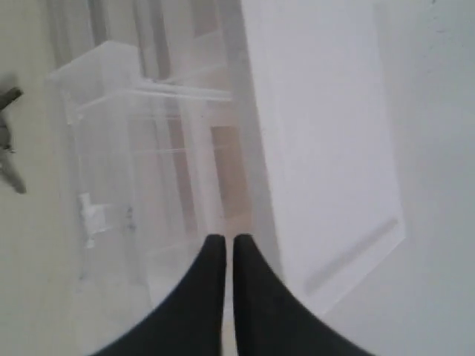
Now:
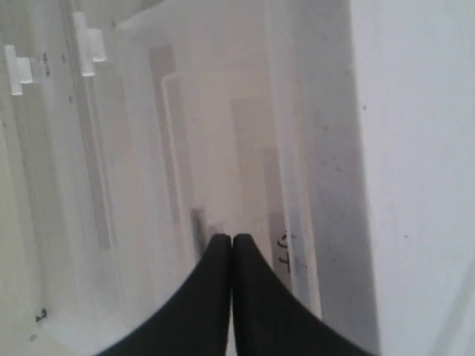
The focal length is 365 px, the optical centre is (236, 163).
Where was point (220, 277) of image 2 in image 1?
on the gripper
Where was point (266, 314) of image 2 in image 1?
on the gripper
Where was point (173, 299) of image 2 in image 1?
on the gripper
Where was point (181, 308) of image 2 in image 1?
on the gripper
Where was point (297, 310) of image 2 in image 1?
on the gripper
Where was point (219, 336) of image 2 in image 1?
on the gripper
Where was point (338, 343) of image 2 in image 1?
on the gripper
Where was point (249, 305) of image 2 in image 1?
on the gripper
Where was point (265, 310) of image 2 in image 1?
on the gripper
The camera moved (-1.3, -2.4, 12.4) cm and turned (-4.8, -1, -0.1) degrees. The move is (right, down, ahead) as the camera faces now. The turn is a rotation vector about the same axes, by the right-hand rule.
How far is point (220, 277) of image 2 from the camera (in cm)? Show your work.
In image 1: it moves with the camera, so can't triangulate
Depth by eye ≈ 8.9 cm
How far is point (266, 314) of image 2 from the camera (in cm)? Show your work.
In image 1: it moves with the camera, so can't triangulate
Depth by eye ≈ 7.3 cm
